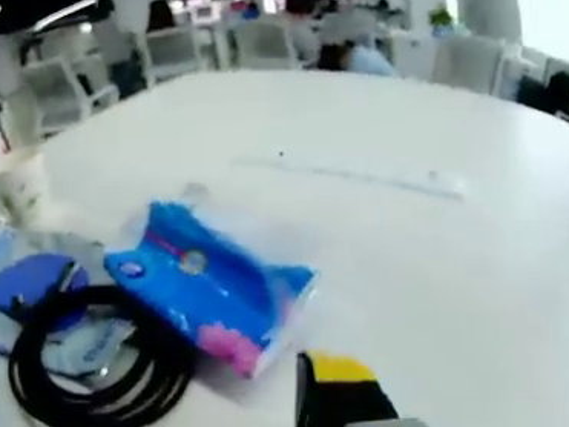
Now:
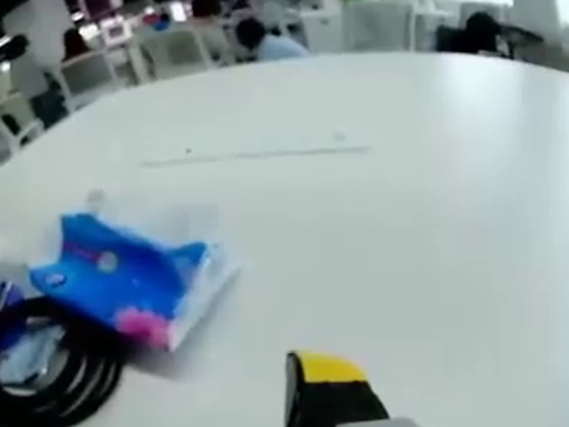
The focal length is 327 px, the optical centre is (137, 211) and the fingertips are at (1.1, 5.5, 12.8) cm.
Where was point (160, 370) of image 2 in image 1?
[228, 392]
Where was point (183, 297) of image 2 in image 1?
[275, 323]
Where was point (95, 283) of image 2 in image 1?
[177, 284]
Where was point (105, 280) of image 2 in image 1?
[188, 282]
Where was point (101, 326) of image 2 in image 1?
[178, 334]
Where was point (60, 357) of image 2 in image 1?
[126, 356]
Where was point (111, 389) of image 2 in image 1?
[173, 402]
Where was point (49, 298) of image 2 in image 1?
[122, 289]
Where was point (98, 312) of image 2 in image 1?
[177, 318]
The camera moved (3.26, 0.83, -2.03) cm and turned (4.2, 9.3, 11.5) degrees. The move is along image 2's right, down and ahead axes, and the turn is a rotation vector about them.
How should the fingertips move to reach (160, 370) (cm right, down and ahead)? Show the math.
In image 1: (228, 392)
Lens distortion: too large to triangulate
Depth: about 17.9 cm
Right of the camera: about 1.4 cm
Down from the camera: about 9.5 cm
From the fingertips = (right, down, depth) - fingertips = (1.4, 9.5, 17.9) - (1.1, 5.5, 12.8) = (0.3, 4.0, 5.1) cm
If I closed now, would that point be between the fingertips? no
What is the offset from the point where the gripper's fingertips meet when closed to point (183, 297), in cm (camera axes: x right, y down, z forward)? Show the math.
In image 1: (275, 323)
Lens distortion: too large to triangulate
Depth: about 18.2 cm
Right of the camera = (x - centre x) * depth / focal length = (183 - 137) * 18.2 / 327 = 2.6 cm
Down from the camera = (y - centre y) * depth / focal length = (297 - 211) * 18.2 / 327 = 4.8 cm
From the fingertips = (right, down, depth) - fingertips = (2.6, 4.8, 18.2) - (1.1, 5.5, 12.8) = (1.5, -0.7, 5.4) cm
If I closed now, would that point be between the fingertips? no
